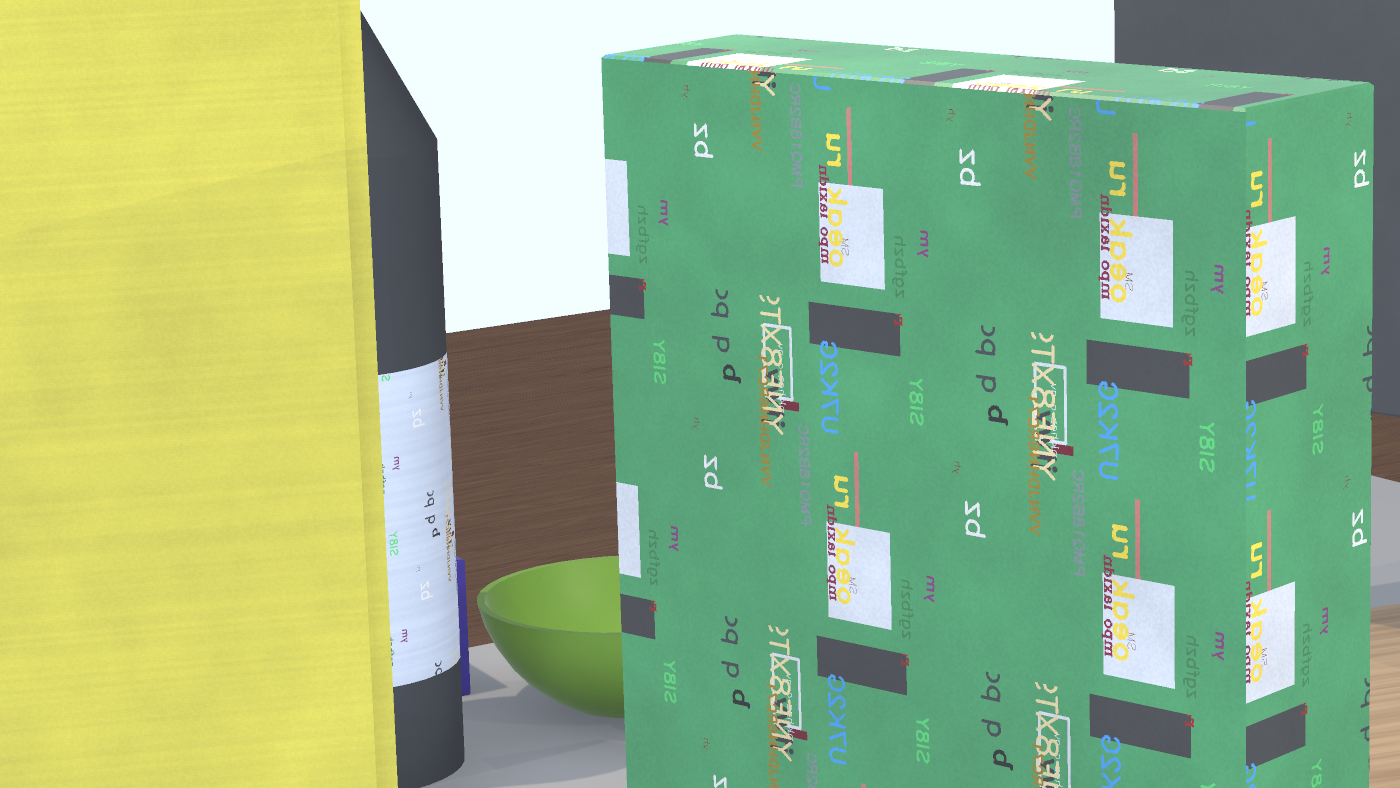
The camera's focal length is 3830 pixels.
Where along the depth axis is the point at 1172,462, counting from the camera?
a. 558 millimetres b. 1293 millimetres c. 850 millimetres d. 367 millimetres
c

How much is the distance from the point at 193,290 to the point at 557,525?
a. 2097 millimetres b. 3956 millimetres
b

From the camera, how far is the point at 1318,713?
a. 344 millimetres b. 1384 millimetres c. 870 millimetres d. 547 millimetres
c

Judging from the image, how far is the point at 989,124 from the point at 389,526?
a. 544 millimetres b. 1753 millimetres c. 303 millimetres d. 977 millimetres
a

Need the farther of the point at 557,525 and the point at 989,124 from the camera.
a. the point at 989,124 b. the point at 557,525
b

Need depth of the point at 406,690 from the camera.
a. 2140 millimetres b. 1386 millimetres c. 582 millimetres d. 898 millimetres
b

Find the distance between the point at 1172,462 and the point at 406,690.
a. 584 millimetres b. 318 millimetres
a

